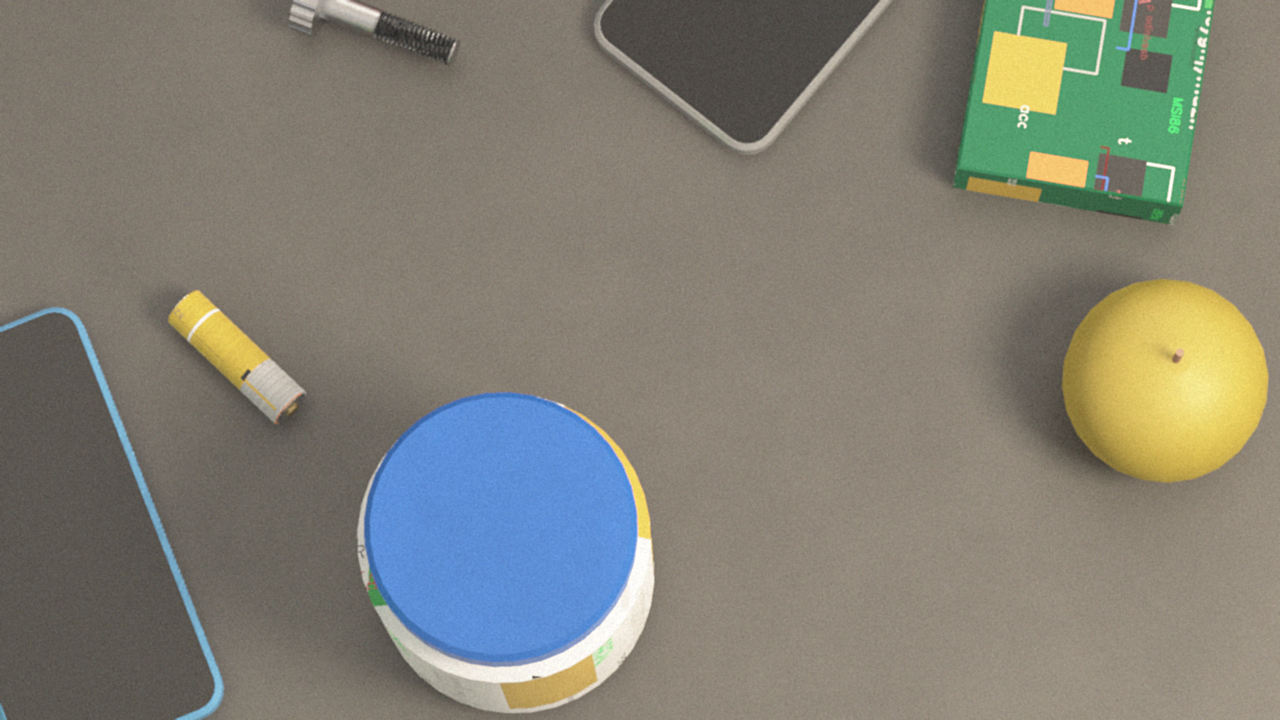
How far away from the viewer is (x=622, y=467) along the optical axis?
1121 millimetres

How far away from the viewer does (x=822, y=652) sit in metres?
1.20

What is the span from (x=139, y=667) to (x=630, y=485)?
186 millimetres

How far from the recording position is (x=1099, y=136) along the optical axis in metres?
1.21

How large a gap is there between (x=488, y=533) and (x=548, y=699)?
0.08 metres

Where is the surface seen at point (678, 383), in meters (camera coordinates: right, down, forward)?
(0.013, 0.008, 1.224)

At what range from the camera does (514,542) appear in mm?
1115

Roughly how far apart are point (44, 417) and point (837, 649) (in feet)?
0.88

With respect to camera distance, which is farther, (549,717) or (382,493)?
(549,717)

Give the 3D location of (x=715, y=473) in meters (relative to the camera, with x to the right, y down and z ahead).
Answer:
(0.025, 0.037, 1.217)

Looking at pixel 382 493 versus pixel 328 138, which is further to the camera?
pixel 328 138

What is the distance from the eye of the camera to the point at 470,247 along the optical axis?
4.054 feet

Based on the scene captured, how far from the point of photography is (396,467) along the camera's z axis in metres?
1.12

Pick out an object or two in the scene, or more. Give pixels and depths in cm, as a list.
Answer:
- jar (508,551): 111.5 cm

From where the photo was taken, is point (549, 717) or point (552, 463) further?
point (549, 717)

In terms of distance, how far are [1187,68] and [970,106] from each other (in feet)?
0.24

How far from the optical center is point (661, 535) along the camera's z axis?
1.21m

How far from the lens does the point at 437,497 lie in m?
1.12
